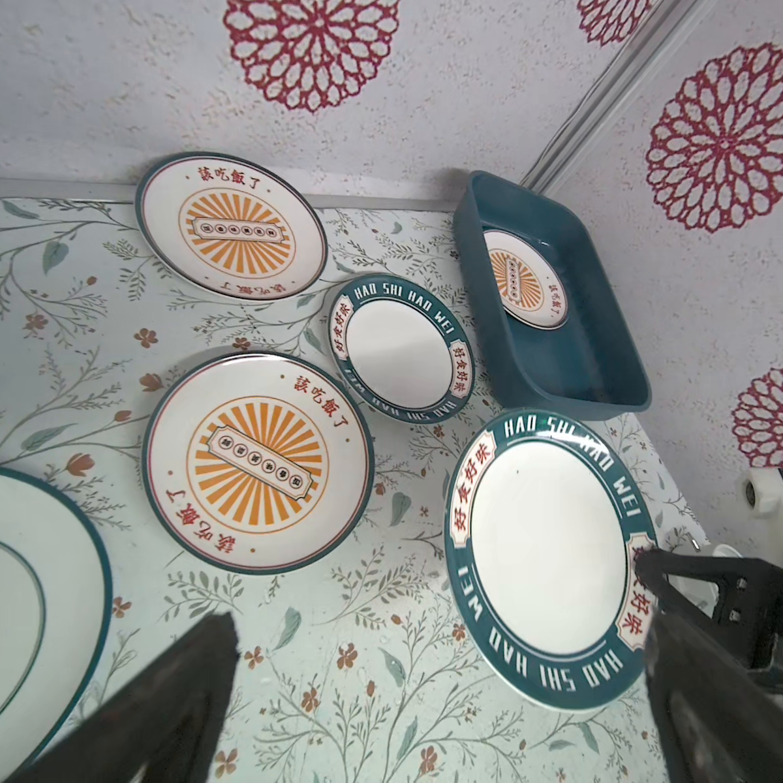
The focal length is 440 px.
Question: how far is the green-rimmed plate at 399,340 away from the gripper tips
Give it in millimeters.
Answer: 428

Question: Give me the side offset to the red-and-teal rimmed plate at 547,517, measured from the fingertips. Give it in millimeters.
Answer: right by 82

Question: How far is the red-and-teal rimmed plate at 547,517 in front of your fingers, counting only the direction they point? Give it in millimeters.
Answer: 182

